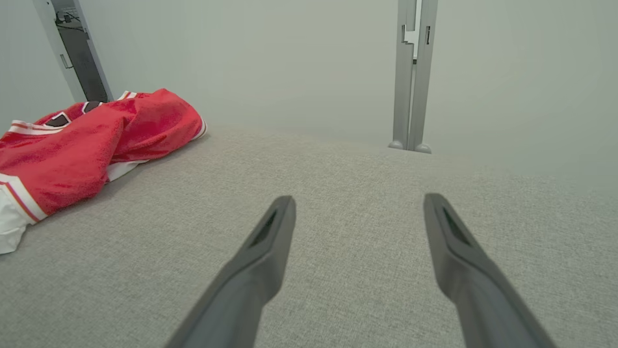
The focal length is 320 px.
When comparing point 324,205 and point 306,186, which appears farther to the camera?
point 306,186

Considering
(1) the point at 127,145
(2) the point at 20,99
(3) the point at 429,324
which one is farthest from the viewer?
(2) the point at 20,99

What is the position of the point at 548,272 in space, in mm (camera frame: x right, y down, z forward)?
(188, 77, 228)

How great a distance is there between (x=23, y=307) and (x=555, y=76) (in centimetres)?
82.8

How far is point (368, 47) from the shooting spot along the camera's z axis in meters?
0.721

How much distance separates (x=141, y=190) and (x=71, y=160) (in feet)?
0.254

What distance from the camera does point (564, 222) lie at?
0.912 feet

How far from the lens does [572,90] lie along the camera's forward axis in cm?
56.8

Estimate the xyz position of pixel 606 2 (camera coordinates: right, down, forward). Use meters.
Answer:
(0.514, -0.299, 0.487)

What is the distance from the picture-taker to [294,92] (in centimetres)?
86.5

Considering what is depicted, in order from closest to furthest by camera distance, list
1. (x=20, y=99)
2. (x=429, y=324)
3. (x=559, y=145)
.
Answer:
1. (x=429, y=324)
2. (x=559, y=145)
3. (x=20, y=99)

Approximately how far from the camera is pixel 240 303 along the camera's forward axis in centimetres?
7.4

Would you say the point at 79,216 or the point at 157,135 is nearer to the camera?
the point at 79,216

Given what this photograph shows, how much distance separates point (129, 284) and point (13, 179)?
0.212m

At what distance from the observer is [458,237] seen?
8.5 cm

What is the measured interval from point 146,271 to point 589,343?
0.333 metres

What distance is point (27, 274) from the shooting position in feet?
1.007

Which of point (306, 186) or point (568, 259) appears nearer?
point (568, 259)

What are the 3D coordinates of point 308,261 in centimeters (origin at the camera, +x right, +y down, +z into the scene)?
(0.0, 7.3, 26.7)

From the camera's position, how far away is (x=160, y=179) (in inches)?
16.59

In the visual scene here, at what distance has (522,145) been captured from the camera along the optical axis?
0.656 m

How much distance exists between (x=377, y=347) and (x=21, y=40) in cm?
103.3

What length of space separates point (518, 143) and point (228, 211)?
638 mm
